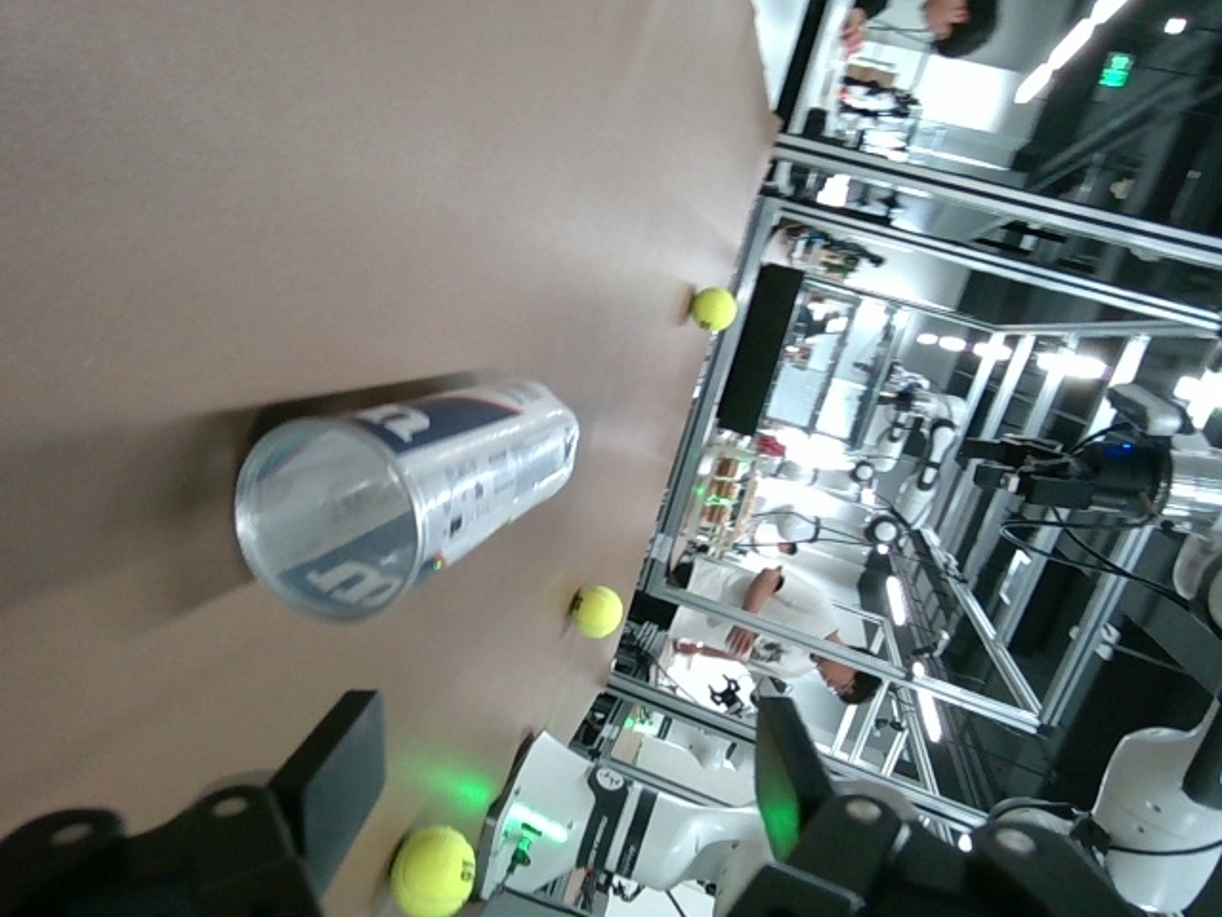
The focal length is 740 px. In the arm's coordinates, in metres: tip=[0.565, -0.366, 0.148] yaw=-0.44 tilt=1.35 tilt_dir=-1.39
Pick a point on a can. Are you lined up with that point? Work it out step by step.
Can: pixel (350, 543)
Spot straight below the gripper: (23, 528)
Gap right in the picture ≈ 0.051 m
Gap up in the picture ≈ -0.076 m
Picture right, in the arm's axes = (cos(yaw), sin(yaw)) = (cos(-0.44), sin(-0.44)) = (0.905, -0.426)
Picture up, in the arm's axes = (-sin(yaw), cos(yaw)) = (0.426, 0.905)
Move = gap right * picture right + gap up * picture up = 0.051 * (0.905, -0.426) + (-0.076) * (0.426, 0.905) = (0.014, -0.091) m
New position = tip + move = (0.565, -0.366) + (0.014, -0.091) = (0.579, -0.457) m
Length of the move = sqrt(0.014^2 + (-0.091)^2) = 0.092 m
Lined up (within 0.02 m)? 0.092 >= 0.02, so no
